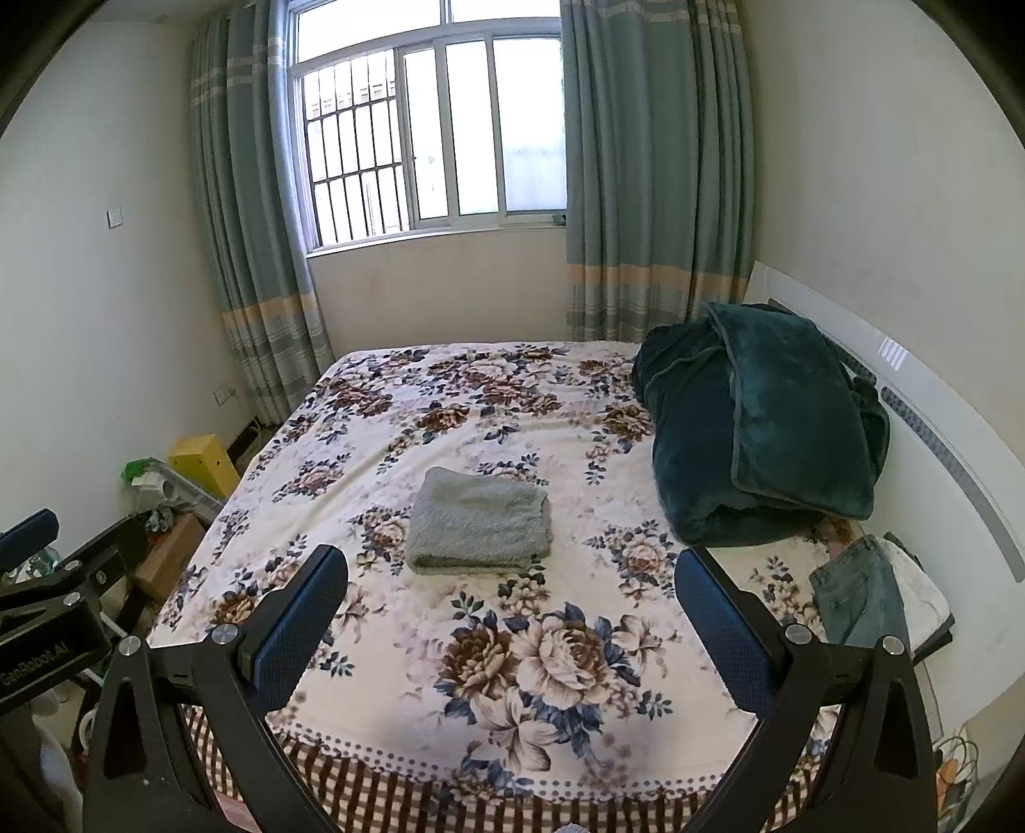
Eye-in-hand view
**Question:** Check whether the grey folded garment at x=478, y=521 measures more than 100 millimetres from side to side. Write 1 for yes and 0 for no.
**Answer:** 1

**Question:** Which object lies further away from the lens, the floral bed at x=487, y=398 or the grey folded garment at x=478, y=521?
**Answer:** floral bed

